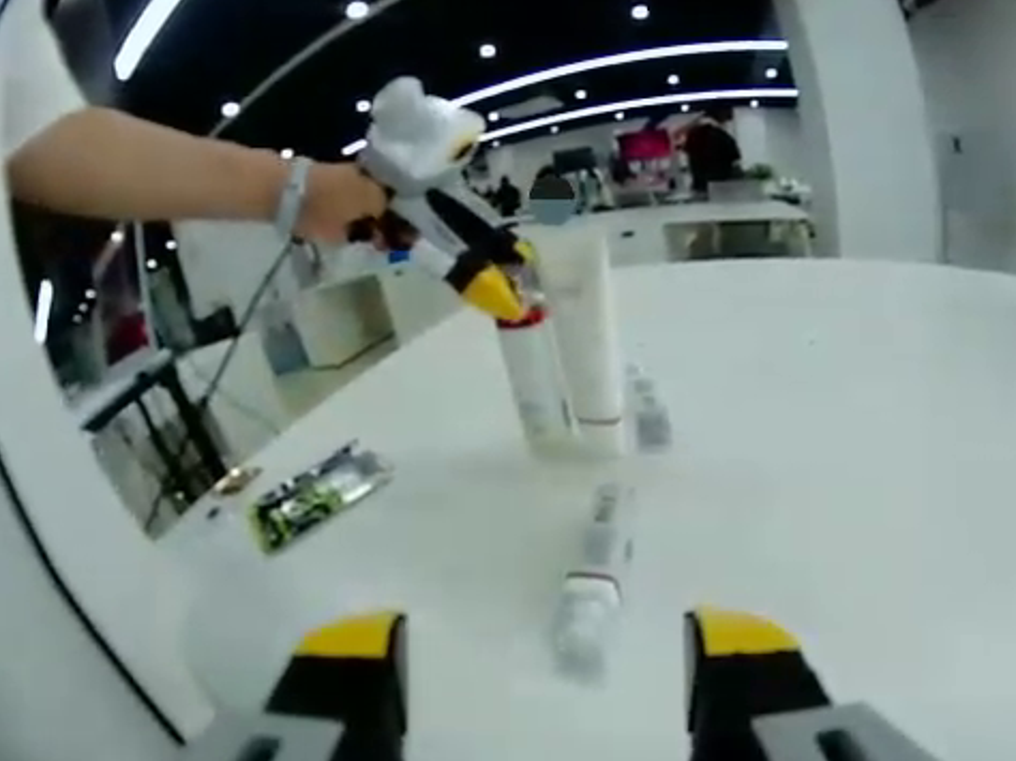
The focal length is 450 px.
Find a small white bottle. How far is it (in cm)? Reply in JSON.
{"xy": [590, 605], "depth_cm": 21.4}
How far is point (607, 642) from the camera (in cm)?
21.2
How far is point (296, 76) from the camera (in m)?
2.635
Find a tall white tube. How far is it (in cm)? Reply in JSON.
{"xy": [575, 256], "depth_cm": 30.6}
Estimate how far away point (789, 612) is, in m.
0.201
